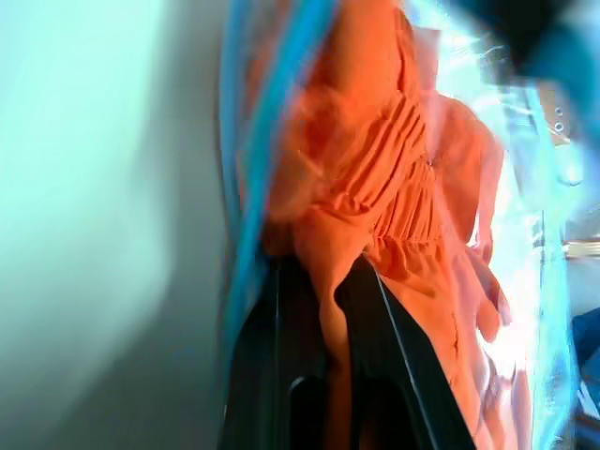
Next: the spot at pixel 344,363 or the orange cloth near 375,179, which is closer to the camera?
The spot at pixel 344,363.
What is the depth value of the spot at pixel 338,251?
Roughly 0.073 m.
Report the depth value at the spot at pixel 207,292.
Roughly 0.084 m.
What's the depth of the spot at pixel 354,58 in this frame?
Roughly 0.082 m.
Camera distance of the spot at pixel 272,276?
Roughly 0.071 m.
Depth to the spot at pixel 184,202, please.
Roughly 0.083 m.
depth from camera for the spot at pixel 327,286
Roughly 0.069 m.
